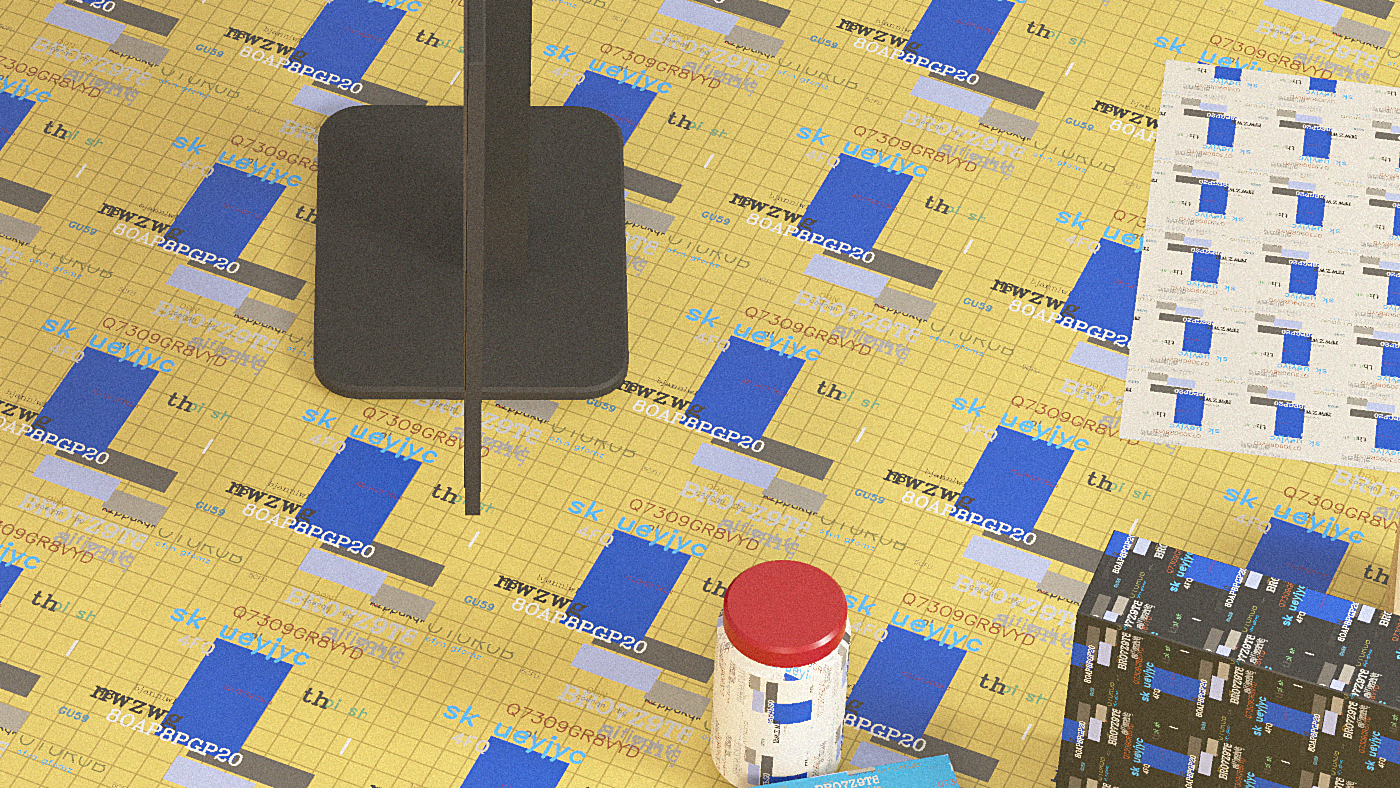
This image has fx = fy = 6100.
Query: Tell me the distance between the camera and the jar near <780, 675>.
A) 3.02m B) 1.64m C) 0.90m
Result: A)
Query: How far does the camera sit from the surface at <1309, 48>?
A) 3.48m B) 6.50m C) 12.12m
Result: A)
Query: Using depth, how far is the monitor near <418, 243> from the jar near <780, 675>?
A) 0.26m B) 0.44m C) 0.15m D) 0.09m
Result: B)
Query: Measure how far the surface at <1309, 48> and the surface at <666, 423> are from each other.
A) 0.92m B) 0.48m
Result: B)
